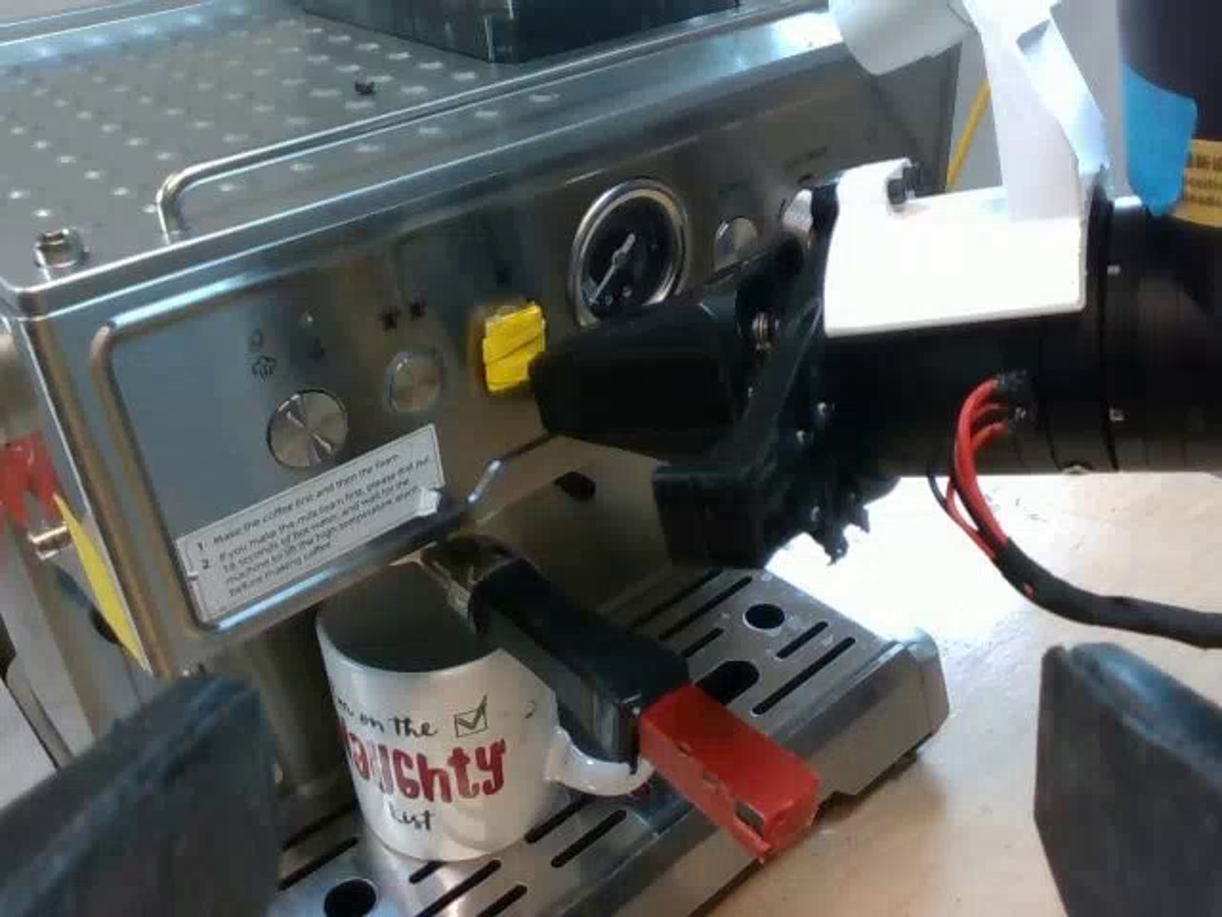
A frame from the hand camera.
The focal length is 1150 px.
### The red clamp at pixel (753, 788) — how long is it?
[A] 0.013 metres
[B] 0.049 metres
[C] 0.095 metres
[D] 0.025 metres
B

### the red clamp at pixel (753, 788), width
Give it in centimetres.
2.4 centimetres

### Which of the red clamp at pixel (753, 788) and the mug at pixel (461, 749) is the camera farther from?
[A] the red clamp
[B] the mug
B

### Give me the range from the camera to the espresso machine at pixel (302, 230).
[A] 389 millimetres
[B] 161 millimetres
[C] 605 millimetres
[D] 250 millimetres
D

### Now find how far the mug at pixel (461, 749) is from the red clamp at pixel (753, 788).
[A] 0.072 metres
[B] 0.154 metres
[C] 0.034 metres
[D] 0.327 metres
B

